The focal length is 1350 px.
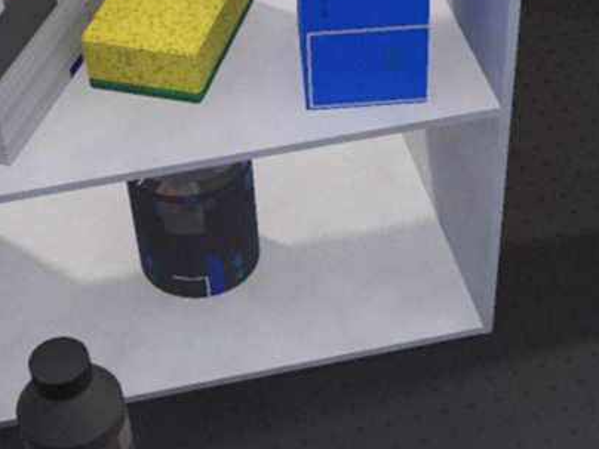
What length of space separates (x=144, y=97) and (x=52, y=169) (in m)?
0.068

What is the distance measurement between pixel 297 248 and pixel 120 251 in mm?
113

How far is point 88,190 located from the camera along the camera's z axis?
0.907m

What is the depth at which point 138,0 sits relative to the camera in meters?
0.708

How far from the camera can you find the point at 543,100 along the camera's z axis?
96.3 cm

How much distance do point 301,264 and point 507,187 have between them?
0.155m

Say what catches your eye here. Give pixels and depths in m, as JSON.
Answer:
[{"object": "bottle", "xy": [77, 439], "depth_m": 0.668}, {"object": "sponge", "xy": [169, 20], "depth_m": 0.695}]

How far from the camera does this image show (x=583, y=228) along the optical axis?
0.870 m

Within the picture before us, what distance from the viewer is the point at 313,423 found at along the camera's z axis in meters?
0.769

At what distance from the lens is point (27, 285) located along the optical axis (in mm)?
847

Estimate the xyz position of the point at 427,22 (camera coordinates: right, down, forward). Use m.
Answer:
(0.063, -0.098, 0.656)

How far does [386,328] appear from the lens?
0.810 m

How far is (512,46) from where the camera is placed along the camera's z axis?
0.661 m

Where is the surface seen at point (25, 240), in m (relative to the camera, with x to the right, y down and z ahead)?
(-0.177, 0.011, 0.875)
